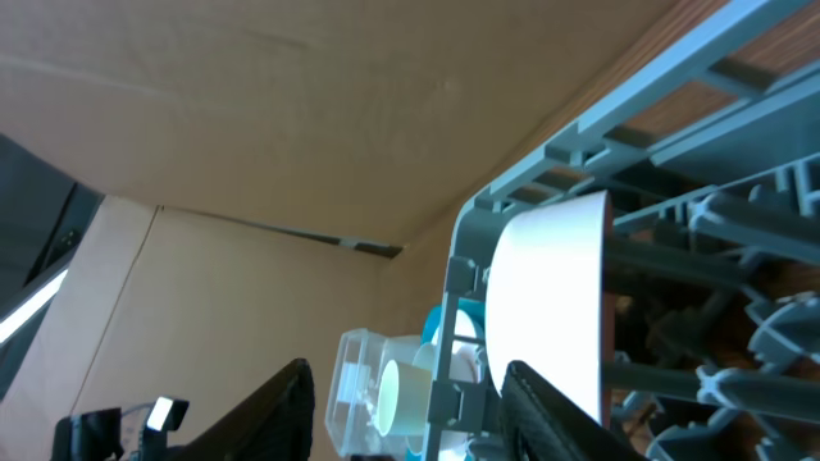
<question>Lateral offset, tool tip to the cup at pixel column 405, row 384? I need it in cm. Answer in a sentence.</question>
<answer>To be in line with the cup at pixel column 405, row 384, the fingertips should slide 0.3 cm left.</answer>
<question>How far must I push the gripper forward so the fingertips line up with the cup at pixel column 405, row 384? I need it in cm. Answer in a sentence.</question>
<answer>Looking down the gripper's axis, the fingertips are behind the cup at pixel column 405, row 384 by 25.0 cm.</answer>
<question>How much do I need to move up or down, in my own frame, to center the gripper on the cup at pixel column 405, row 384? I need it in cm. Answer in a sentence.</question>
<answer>In the wrist camera image, the vertical offset of the cup at pixel column 405, row 384 from the gripper's pointing line is 25.3 cm down.</answer>
